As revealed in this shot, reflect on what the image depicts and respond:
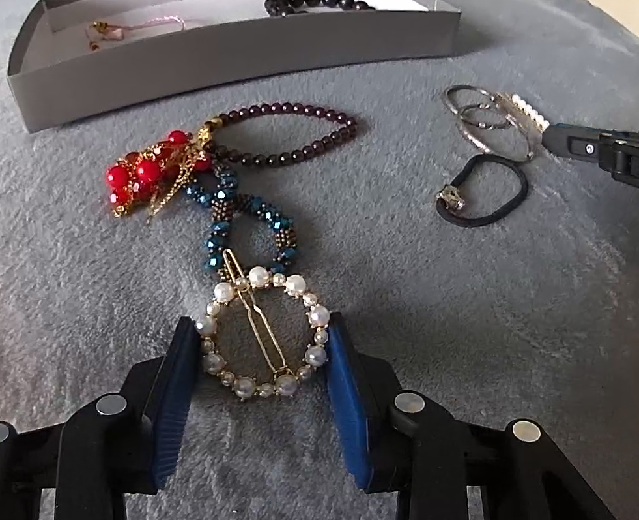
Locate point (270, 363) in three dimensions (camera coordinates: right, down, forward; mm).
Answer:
(-14, 30, 113)

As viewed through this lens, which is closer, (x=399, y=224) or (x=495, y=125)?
(x=399, y=224)

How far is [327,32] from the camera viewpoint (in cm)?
20.2

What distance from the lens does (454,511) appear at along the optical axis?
0.05m

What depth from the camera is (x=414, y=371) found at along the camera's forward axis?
0.12 meters

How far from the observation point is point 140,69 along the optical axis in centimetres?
16.7

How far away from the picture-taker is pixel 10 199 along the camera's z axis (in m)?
0.14

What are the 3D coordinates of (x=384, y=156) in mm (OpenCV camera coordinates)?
(31, -47, 179)

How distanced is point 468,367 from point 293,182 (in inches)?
3.87

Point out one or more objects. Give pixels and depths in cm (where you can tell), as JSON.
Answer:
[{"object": "dark red bead bracelet", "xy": [296, 136]}, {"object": "blue bead bracelet", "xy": [247, 217]}, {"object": "grey box", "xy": [237, 61], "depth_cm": 19.2}, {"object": "pink chain", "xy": [133, 28]}, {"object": "black bead bracelet", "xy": [318, 3]}, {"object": "round pearl hair clip", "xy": [263, 336], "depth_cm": 11.7}]

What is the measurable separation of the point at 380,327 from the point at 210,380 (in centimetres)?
5.4

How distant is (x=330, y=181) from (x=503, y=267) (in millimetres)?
79

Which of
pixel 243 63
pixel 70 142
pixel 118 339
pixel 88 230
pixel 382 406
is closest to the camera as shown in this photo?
pixel 382 406

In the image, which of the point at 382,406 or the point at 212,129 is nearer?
the point at 382,406

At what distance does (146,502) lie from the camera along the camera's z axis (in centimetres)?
8.4

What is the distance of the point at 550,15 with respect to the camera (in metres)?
0.43

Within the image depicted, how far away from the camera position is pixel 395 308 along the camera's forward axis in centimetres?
13.1

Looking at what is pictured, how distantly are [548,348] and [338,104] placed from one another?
15.6 cm
